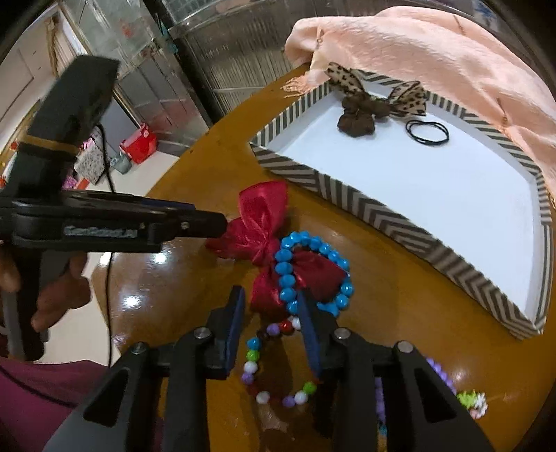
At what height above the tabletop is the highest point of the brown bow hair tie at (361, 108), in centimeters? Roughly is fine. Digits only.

6

